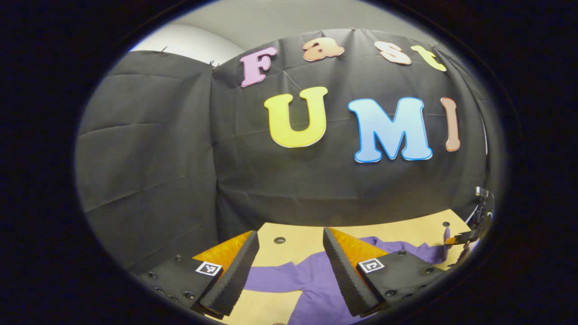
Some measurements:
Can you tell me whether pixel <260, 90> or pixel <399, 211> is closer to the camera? Pixel <399, 211>.
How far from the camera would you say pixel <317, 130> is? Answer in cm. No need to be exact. 75 cm.
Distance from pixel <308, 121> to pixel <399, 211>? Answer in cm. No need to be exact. 78 cm.
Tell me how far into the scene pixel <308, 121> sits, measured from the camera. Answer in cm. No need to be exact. 78 cm.
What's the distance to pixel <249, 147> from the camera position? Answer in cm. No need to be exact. 94 cm.
